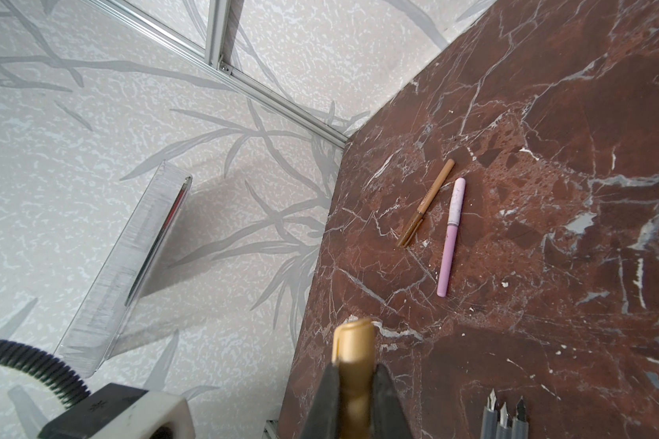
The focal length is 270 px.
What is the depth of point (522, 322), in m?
0.233
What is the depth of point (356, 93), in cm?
68.4
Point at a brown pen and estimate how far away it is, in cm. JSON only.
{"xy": [415, 222], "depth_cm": 39.0}
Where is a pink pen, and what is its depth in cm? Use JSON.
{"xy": [457, 196], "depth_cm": 33.2}
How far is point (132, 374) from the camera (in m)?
0.517
